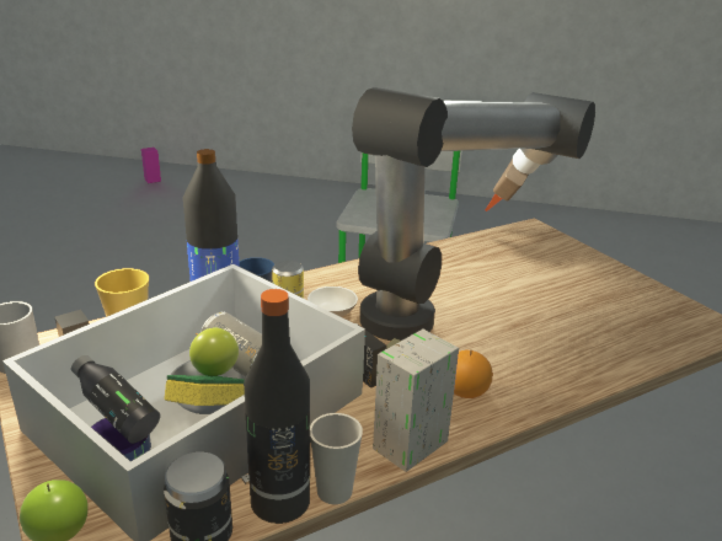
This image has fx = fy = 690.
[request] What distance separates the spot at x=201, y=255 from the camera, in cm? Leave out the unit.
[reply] 116.9
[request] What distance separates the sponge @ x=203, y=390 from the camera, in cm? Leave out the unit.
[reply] 87.8
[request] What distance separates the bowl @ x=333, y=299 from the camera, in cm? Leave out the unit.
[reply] 131.6
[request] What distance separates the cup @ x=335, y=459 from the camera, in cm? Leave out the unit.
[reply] 83.0
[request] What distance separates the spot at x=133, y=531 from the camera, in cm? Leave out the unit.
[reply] 80.3
